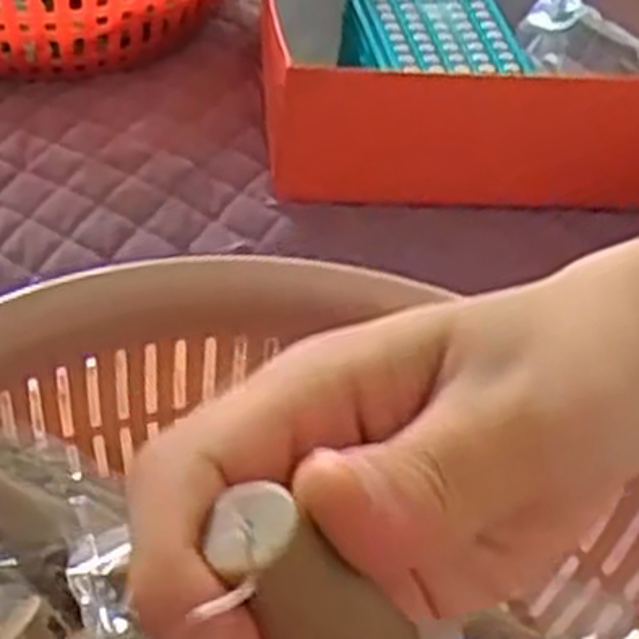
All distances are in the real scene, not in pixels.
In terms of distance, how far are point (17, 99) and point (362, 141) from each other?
241 mm

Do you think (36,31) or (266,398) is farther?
(36,31)

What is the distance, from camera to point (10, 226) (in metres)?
0.684

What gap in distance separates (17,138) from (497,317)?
56.8 centimetres

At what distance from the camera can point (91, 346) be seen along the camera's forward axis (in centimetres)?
36.3

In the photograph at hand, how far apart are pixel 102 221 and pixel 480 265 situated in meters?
0.234

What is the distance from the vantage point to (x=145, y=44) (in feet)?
2.540

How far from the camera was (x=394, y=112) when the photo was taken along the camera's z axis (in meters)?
0.660

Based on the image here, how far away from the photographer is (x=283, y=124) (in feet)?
2.134

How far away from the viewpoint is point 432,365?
203 mm

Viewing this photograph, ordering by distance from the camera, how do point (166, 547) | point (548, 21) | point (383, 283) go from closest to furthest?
point (166, 547) → point (383, 283) → point (548, 21)

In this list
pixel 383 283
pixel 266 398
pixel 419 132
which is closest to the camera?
pixel 266 398

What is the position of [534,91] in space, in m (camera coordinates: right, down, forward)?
(0.120, -0.128, 0.670)

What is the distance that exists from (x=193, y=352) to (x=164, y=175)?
340 mm

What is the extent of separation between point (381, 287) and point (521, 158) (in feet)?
1.114

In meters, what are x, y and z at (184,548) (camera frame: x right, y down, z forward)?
(-0.019, 0.033, 0.168)

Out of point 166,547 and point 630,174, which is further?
point 630,174

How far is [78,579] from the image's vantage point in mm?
307

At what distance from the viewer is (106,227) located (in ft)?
2.237

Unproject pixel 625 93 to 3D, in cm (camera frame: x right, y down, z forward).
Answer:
(17.3, -12.9, 68.3)

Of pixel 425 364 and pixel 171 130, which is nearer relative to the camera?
pixel 425 364

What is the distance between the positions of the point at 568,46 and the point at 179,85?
0.246 metres

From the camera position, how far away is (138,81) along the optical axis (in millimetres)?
773
